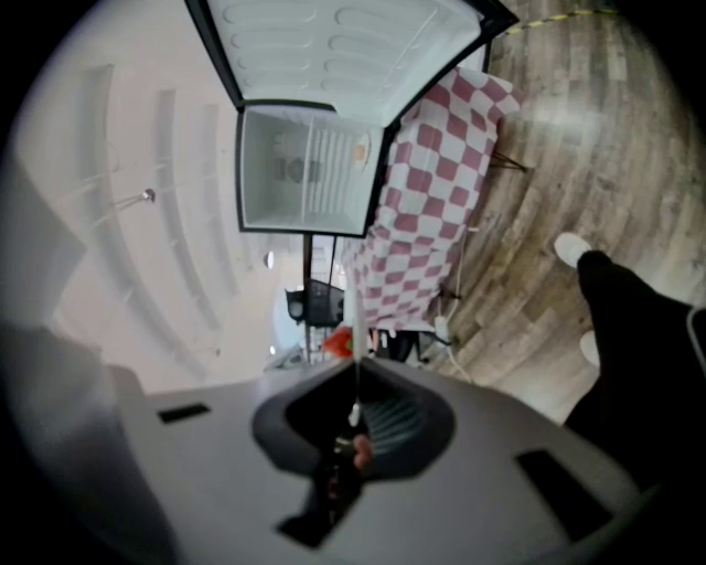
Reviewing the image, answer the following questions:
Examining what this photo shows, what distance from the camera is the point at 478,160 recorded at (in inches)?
16.74

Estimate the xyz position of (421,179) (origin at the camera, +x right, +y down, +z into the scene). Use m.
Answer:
(0.202, -0.304, 0.442)

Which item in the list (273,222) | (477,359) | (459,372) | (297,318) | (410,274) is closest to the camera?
(273,222)

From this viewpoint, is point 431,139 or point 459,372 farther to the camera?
point 459,372

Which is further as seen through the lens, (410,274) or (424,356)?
(424,356)

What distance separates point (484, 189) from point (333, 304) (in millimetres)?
1377

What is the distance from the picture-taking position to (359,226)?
0.616m

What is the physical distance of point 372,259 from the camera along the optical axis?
0.636 m

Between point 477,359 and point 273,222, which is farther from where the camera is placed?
point 477,359

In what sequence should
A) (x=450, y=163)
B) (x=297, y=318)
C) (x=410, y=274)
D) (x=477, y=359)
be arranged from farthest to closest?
(x=297, y=318)
(x=477, y=359)
(x=410, y=274)
(x=450, y=163)

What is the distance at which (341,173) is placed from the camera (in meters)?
0.651

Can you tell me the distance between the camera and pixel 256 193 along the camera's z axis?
533 millimetres

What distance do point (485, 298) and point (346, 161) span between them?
1.068 m

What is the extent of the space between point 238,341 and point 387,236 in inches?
151.30

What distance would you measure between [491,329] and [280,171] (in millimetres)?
1373

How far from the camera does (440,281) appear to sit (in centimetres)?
75.0

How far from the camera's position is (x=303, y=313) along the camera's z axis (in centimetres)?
137.0

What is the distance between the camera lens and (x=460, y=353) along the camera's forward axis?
101.5cm

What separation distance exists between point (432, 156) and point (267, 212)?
631 millimetres

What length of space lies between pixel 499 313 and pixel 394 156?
975 millimetres

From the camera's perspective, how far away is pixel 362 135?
534 millimetres

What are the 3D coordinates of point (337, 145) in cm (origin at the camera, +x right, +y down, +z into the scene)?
(-7.6, -55.2, 57.4)

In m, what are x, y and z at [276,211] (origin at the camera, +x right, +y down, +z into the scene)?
(-0.331, -0.286, 0.631)
